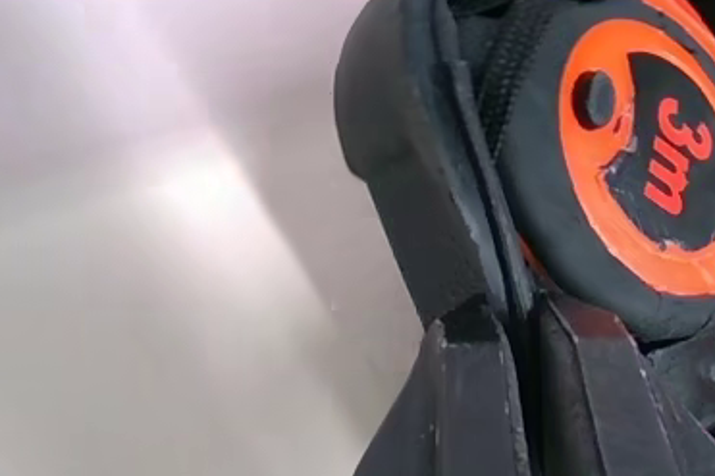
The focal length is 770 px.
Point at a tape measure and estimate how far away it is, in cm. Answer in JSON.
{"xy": [629, 143], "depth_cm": 11.4}
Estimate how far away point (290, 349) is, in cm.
12.6
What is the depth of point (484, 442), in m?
0.07
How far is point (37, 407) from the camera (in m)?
0.11
